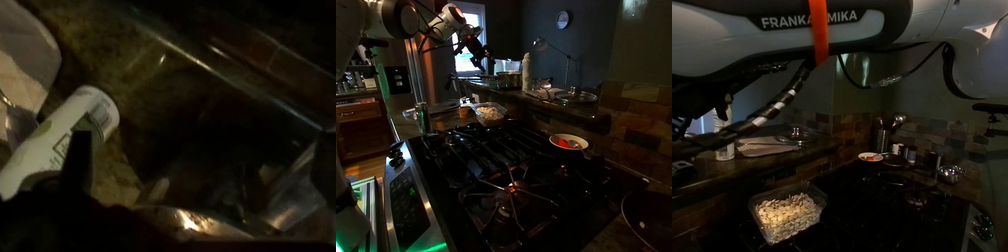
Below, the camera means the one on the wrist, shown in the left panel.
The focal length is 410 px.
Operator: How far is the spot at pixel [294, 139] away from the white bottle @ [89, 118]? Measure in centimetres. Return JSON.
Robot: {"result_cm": 16.3}
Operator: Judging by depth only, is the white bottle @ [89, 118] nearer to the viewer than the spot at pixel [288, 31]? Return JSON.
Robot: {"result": true}
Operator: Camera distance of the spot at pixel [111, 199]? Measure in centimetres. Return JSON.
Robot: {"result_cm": 48.2}
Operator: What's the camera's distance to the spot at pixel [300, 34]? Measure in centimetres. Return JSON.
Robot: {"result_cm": 44.4}
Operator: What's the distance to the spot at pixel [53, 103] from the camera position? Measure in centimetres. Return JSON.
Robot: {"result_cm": 41.3}
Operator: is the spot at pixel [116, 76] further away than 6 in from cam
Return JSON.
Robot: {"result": true}
